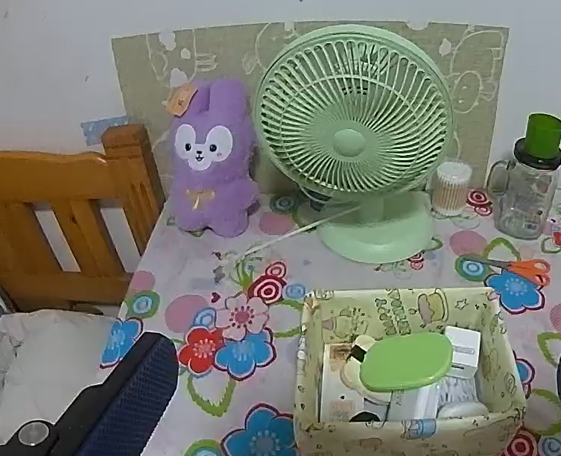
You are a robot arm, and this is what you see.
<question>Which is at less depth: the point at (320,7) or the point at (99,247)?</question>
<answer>The closer one is the point at (320,7).</answer>
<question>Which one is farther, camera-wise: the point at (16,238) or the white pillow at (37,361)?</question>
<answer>The point at (16,238) is further away.</answer>
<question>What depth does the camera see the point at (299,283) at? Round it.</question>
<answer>Roughly 61 centimeters from the viewpoint.</answer>
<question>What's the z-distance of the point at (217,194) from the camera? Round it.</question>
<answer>66 centimeters or so.</answer>
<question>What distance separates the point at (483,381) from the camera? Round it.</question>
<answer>It's about 42 centimeters away.</answer>
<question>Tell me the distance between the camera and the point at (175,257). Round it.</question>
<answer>Somewhere near 68 centimeters.</answer>
